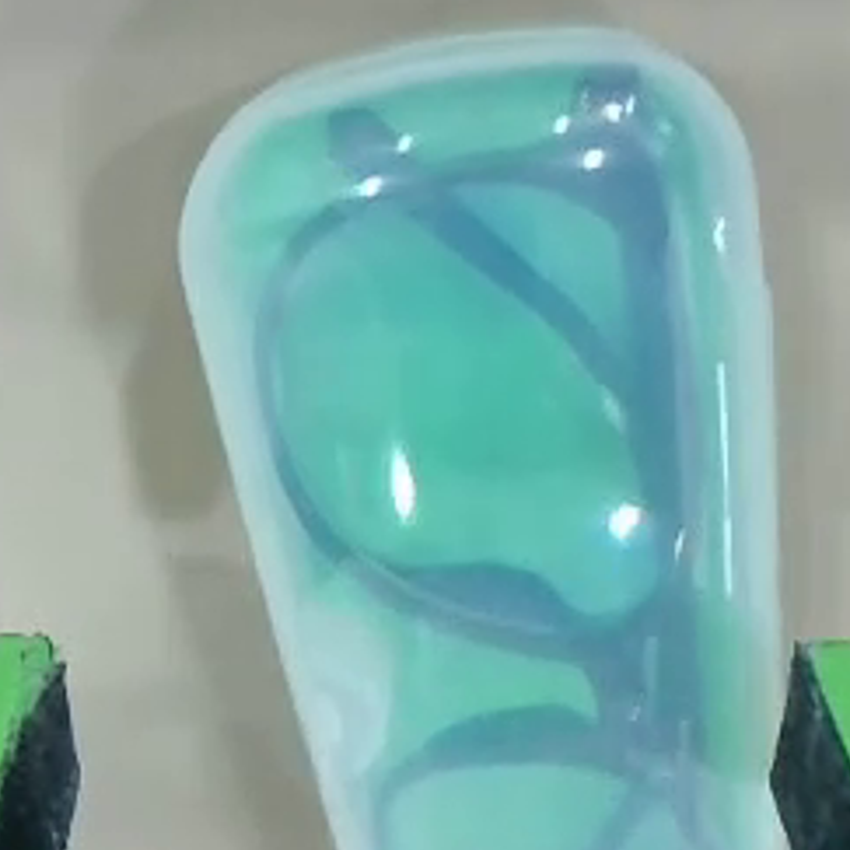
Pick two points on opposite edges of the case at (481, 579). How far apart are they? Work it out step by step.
Real span ≈ 6.8 cm
Edge pixels: (266, 606), (777, 544)
Apparent span = √((777 − 266)² + (606 − 544)²) = 515 px
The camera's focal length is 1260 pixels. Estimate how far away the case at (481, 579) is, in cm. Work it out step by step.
Distance = focal length × real span / apparent span = 1260 × 6.8 / 515 = 16.6 cm
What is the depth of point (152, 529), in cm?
16.5
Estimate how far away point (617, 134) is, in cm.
14.1
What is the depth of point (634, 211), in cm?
14.4
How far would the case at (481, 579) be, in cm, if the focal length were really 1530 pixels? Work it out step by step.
Distance = focal length × real span / apparent span = 1530 × 6.8 / 515 = 20.2 cm
